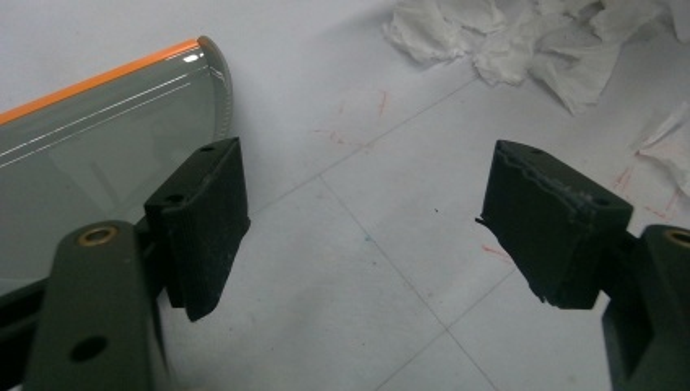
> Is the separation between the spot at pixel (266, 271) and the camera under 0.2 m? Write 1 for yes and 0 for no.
1
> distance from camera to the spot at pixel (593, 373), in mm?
133 mm
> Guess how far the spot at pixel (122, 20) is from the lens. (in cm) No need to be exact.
25 cm
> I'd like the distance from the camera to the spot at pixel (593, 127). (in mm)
190 mm
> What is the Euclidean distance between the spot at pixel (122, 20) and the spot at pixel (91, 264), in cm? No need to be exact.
25 cm
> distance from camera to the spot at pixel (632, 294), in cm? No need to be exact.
6 cm
